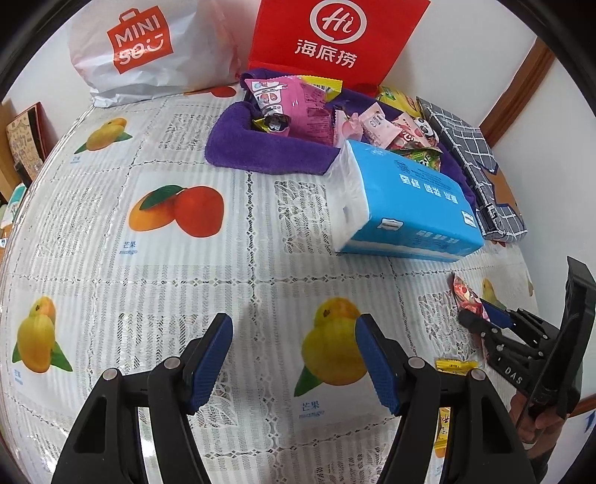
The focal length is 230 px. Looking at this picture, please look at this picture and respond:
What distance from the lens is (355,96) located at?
0.303 metres

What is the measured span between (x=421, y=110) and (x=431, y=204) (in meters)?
0.381

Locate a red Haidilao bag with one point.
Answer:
(335,34)

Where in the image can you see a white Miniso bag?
(145, 48)

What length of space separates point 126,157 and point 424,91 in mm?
618

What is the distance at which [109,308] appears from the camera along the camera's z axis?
0.389 ft

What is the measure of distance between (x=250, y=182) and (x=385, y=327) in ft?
0.555

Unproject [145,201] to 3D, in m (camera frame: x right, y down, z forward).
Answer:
(-0.126, -0.049, 0.161)

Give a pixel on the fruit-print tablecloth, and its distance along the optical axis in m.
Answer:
(179, 268), 0.146 m

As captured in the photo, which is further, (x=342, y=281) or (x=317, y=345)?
(x=342, y=281)

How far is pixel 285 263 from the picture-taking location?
170 millimetres

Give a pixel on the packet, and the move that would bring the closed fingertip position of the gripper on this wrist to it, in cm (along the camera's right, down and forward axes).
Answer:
[466,294], offset (18.8, 0.5, 6.6)

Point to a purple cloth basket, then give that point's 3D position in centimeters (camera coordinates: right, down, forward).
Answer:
(261, 149), at (-2.9, -9.6, 18.4)

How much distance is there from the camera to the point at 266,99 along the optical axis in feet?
0.606

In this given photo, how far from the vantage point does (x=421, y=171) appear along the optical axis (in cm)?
17.8

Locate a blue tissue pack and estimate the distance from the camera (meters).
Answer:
[402, 201], 0.150 meters

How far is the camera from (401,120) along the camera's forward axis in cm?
26.6

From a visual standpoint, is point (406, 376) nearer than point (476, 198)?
Yes

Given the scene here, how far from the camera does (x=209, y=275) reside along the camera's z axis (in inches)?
5.93

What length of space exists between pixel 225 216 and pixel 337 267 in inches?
3.84

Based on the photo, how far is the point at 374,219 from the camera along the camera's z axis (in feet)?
0.460

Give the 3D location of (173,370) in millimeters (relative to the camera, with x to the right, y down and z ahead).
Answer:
(-44, 40, 68)

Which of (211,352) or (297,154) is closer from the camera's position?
(211,352)
